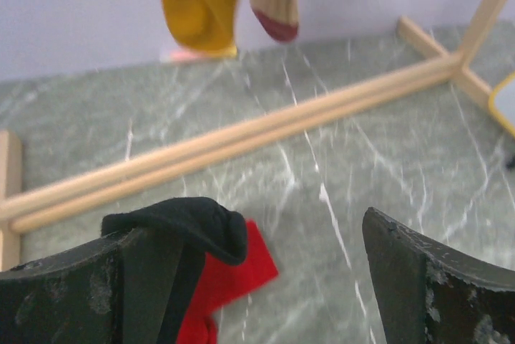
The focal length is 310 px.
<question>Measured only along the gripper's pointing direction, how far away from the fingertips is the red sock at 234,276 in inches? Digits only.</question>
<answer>0.9</answer>
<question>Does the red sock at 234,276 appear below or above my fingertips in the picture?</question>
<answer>below</answer>
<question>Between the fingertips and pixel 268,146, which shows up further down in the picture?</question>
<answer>the fingertips</answer>
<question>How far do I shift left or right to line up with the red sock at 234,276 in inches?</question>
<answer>1.6 left</answer>
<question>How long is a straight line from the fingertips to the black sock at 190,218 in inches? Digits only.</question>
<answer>1.6</answer>
